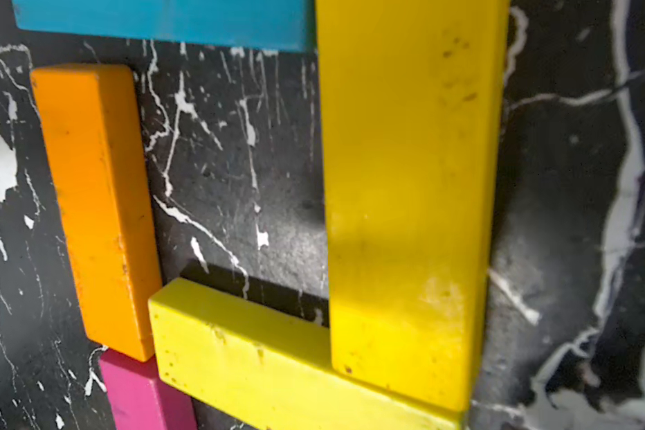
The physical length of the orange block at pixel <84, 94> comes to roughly 88 millimetres.
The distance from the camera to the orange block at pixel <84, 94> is 126 millimetres.
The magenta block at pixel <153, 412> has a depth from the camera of 158 millimetres.
